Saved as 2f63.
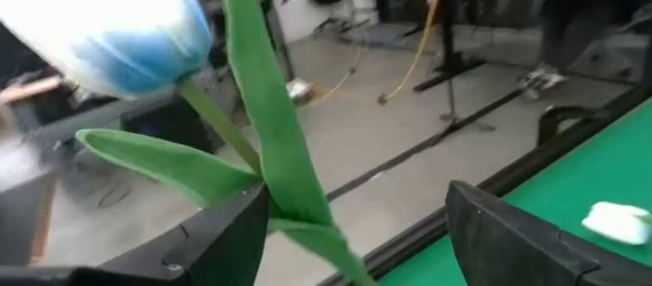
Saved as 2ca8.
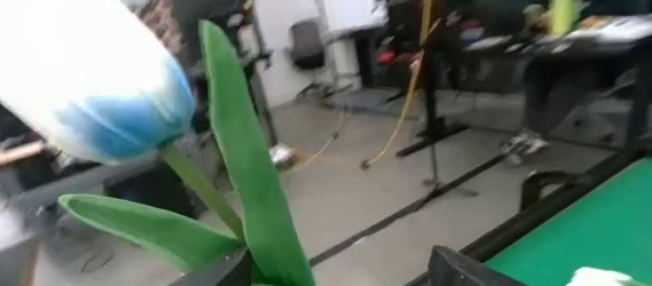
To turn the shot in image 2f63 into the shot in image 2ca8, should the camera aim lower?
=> no
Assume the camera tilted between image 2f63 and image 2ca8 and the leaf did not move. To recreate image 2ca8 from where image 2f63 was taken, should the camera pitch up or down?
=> up
